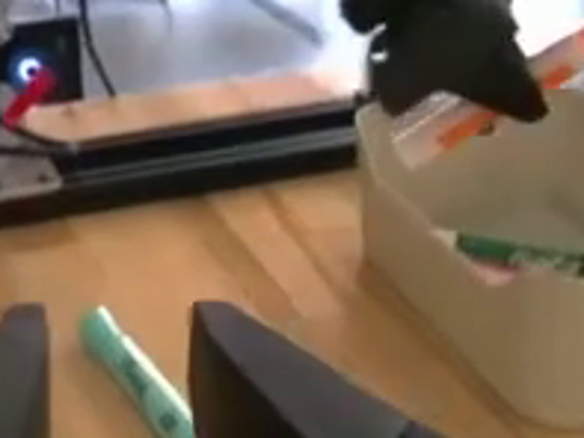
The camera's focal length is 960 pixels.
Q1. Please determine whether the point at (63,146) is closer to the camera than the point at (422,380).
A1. No

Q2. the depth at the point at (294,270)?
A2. 56.6 cm

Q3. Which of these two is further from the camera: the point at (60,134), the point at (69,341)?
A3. The point at (60,134)

